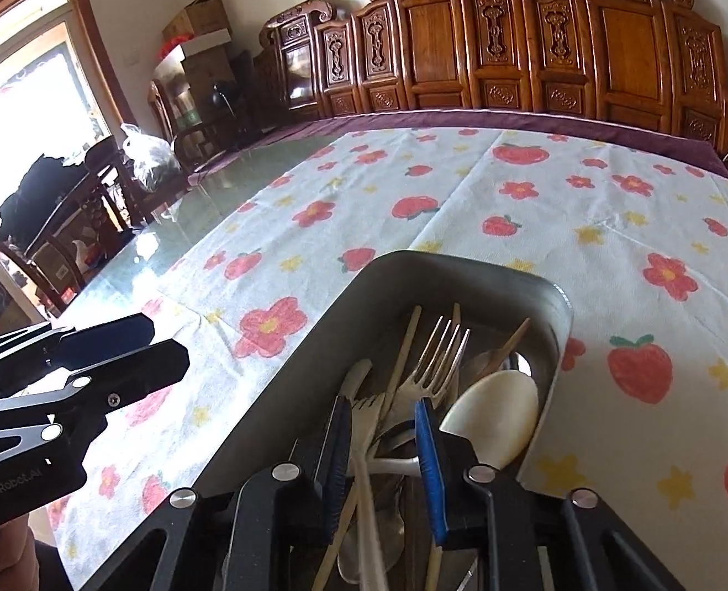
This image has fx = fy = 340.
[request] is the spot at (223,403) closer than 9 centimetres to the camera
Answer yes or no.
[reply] No.
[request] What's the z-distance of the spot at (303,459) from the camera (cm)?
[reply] 8.4
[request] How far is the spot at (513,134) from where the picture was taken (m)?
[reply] 0.467
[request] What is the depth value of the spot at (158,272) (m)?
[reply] 0.448
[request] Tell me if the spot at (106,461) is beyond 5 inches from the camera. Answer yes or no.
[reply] Yes.
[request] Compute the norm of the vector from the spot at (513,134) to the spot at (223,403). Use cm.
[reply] 53.9
